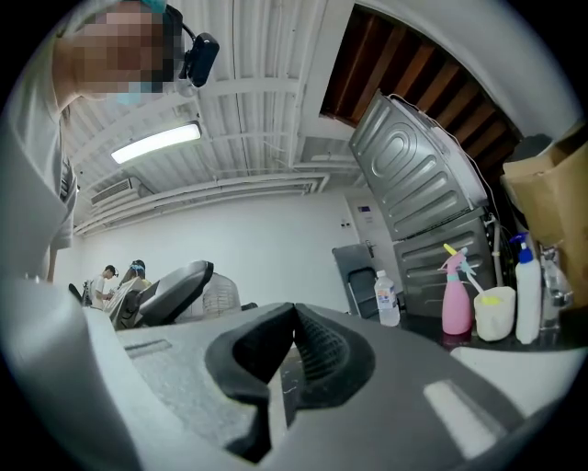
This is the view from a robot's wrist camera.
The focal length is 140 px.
1. In three-dimensional space, how far apart are the point at (396, 214) and the point at (263, 215)?
approx. 1.91 m
2. What is the true 3D distance from the point at (245, 190) to the point at (366, 177)?
approx. 1.89 m
3. What's the depth to the point at (245, 190)?
approx. 2.19 m
4. Say the depth of the point at (222, 167).
approx. 1.95 m
5. Looking at this photo, what's the depth of the point at (366, 177)?
approx. 0.86 m
6. Would you say the point at (263, 215) is behind the point at (396, 214), depth-wise, from the camera's view?
yes
7. Depth reading at the point at (195, 173)?
approx. 1.86 m
